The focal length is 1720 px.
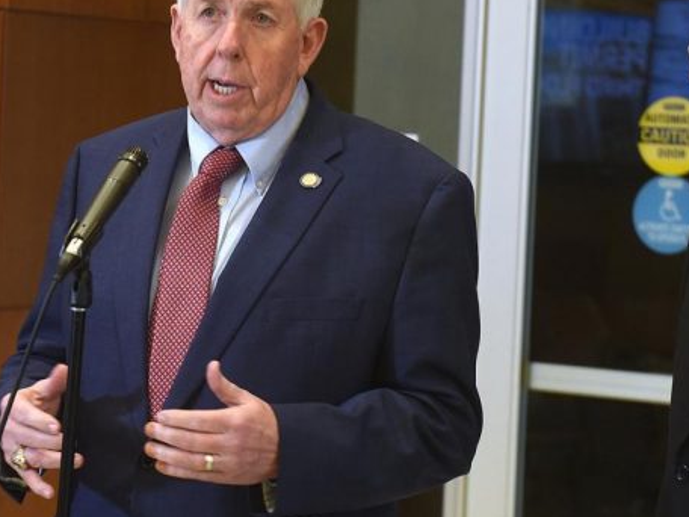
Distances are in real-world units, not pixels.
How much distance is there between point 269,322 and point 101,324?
0.27 meters

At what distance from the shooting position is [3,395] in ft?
8.93

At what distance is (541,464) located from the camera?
5.30 metres

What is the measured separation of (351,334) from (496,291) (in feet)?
8.89

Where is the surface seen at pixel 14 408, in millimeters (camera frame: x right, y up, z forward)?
(-491, -224, 2550)

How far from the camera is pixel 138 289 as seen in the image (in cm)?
263

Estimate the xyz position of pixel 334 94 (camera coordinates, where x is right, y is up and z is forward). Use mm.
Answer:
(-32, 532, 5591)

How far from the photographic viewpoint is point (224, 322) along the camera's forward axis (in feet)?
8.41

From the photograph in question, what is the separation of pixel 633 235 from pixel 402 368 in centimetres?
269

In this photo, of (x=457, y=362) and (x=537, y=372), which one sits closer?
(x=457, y=362)

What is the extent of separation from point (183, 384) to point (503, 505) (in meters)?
2.90

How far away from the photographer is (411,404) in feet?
8.45

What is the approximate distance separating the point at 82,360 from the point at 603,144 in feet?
9.53

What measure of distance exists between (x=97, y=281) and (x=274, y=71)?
0.43m

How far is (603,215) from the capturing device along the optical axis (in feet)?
17.1

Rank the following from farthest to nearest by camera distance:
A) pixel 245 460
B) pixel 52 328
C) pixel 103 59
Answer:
pixel 103 59 > pixel 52 328 > pixel 245 460

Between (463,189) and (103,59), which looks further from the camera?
(103,59)

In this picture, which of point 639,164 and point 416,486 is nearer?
point 416,486

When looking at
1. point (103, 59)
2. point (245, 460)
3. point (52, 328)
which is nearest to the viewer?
point (245, 460)

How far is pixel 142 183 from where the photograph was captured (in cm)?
277

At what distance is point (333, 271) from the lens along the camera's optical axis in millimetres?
2608

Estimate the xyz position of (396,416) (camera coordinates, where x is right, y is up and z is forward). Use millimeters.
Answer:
(76, -232, 2547)

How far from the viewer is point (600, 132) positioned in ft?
17.1
